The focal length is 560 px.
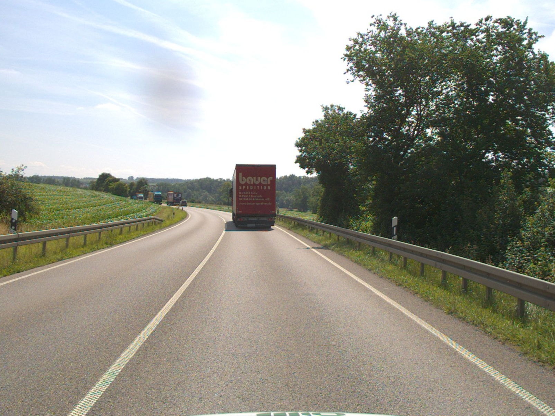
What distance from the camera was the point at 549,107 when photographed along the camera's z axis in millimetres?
23718

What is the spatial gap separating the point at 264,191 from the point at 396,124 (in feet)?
43.1

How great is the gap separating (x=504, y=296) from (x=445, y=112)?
1650cm

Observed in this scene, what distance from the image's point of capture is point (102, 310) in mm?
8109

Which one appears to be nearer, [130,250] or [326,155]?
[130,250]

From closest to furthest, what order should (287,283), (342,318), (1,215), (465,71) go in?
(342,318) < (287,283) < (465,71) < (1,215)

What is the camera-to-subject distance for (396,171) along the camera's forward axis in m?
22.1

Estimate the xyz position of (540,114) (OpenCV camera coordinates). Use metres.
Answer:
(10.93, -3.71, 23.36)

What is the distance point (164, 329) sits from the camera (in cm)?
687

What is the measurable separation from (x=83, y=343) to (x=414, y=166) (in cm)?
1895

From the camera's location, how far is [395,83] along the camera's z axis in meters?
22.6

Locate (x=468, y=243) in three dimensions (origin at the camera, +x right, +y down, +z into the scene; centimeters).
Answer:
(628, 113, 1846)

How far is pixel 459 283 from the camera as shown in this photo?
32.6ft

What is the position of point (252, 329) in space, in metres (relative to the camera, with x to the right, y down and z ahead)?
(-0.31, 1.43, 6.95)

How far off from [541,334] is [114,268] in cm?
1000

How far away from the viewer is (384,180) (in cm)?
2322

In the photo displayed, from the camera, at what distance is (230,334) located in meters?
6.65

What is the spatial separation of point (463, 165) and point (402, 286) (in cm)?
1211

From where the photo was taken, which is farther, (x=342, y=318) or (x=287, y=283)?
(x=287, y=283)

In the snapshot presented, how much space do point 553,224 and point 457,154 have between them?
662cm

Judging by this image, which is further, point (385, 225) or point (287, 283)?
point (385, 225)

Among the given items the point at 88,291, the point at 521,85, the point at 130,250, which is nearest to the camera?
the point at 88,291

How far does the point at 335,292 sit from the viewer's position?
33.1 feet
